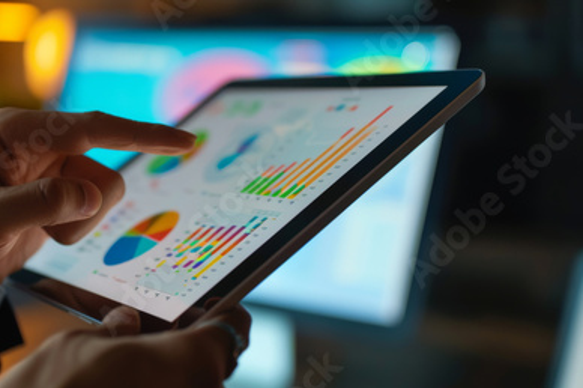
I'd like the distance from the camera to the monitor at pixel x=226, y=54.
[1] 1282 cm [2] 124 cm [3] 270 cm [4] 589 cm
2
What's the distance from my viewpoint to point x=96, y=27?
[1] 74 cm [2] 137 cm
2
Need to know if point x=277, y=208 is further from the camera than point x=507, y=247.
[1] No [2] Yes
1
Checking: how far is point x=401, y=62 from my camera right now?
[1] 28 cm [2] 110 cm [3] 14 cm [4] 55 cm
2
